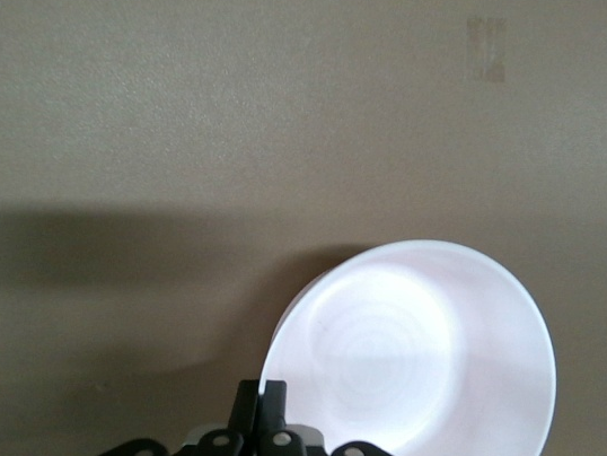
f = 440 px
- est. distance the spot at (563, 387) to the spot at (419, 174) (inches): 6.5
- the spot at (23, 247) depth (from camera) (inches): 6.2
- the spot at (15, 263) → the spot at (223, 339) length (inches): 3.4
